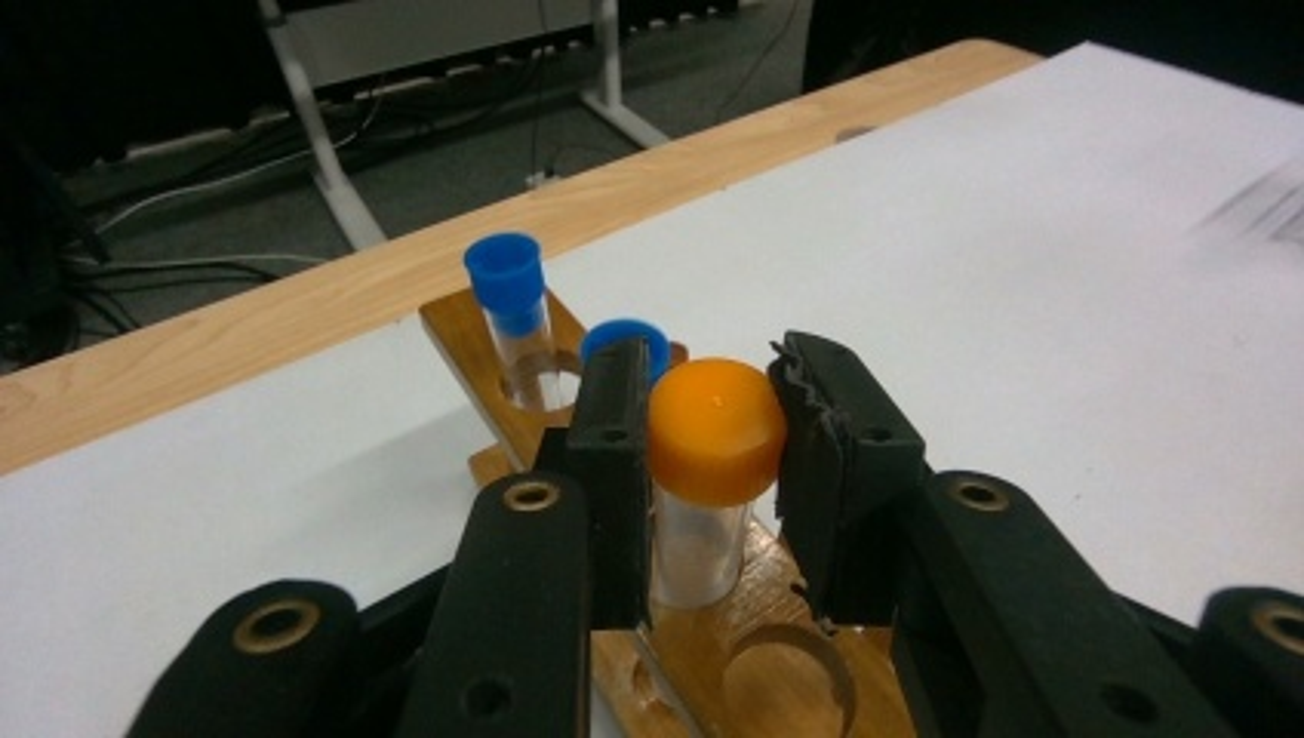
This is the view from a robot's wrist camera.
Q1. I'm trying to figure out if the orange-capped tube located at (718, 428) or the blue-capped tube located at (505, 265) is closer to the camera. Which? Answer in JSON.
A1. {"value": "orange-capped tube"}

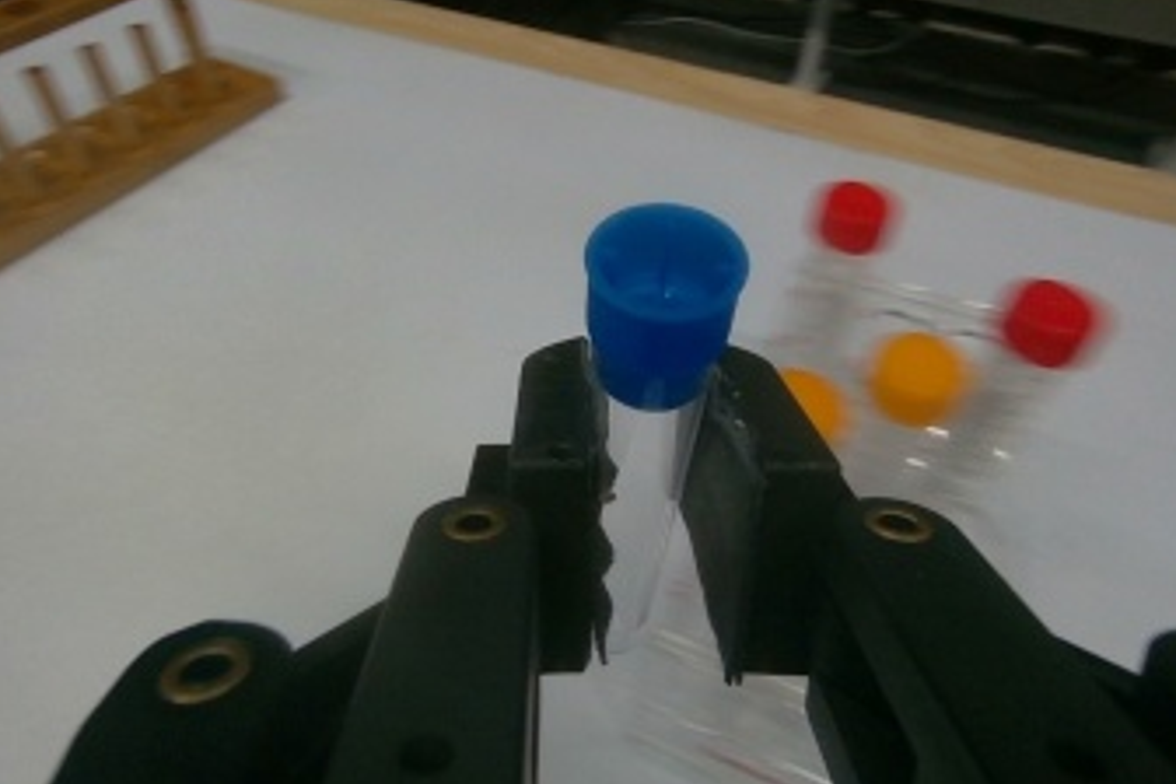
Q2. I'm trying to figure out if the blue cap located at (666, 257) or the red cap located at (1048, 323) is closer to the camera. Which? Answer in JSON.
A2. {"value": "blue cap"}

